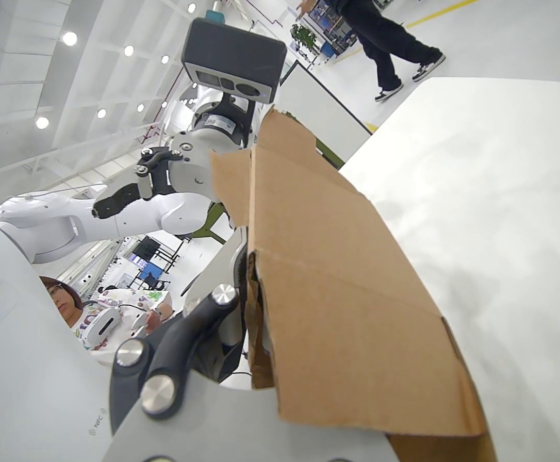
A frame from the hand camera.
### how far is the carton at (336, 273) from the point at (100, 38) in real life
Reply in plain English.
~607.2 cm

### In this picture, how far from the camera is the carton at (336, 273)? Reply in plain English.
It's 8.5 cm away.

### Tell me if the point at (38, 370) is farther away than the point at (100, 38).
No

### camera to the point at (31, 47) distance pls
Reply in plain English.
About 307.9 cm.

### Who's closer to the camera, the point at (25, 93) or the point at (445, 39)? Reply in plain English.
The point at (445, 39) is nearer.

### Say the depth of the point at (177, 147). Reply in plain English.
Around 21.4 cm.

### Please report the distance between the lens and the point at (141, 388). Reply in plain English.
Somewhere near 6.2 cm.

